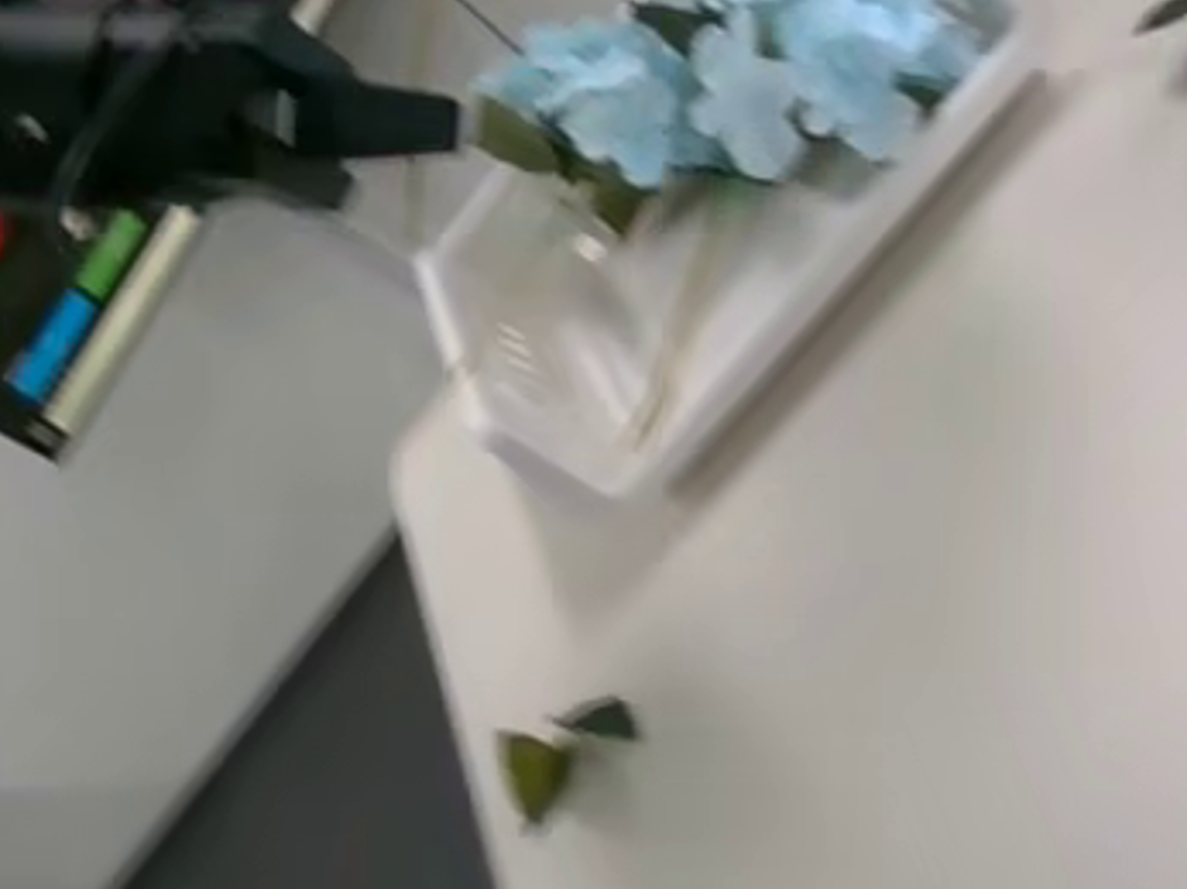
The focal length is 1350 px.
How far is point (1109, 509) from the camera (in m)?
0.532
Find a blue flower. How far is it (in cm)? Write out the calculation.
Pixel: (742, 97)
Edges: (696, 100), (796, 95)
Span in pixels = sqrt((796 - 696)^2 + (100 - 95)^2) = 100 px
Real span: about 5.6 cm
Depth = focal length * real span / span in pixels = 1350 * 5.6 / 100 = 75.6 cm
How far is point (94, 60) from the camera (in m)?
0.461
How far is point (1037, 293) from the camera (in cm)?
62.2
